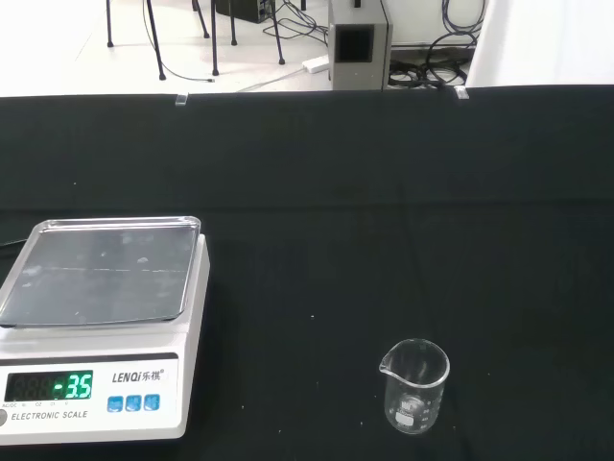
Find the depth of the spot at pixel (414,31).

94.3 in

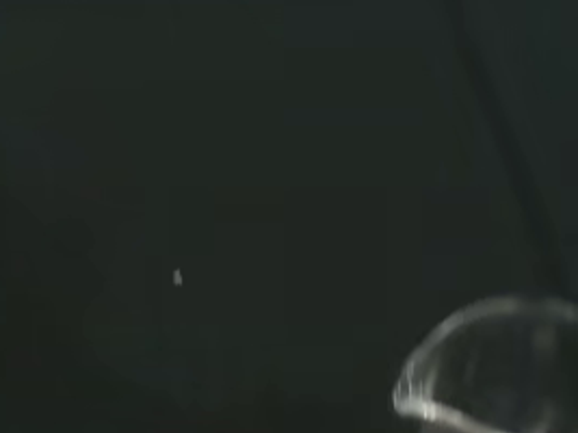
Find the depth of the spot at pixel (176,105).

21.5 in

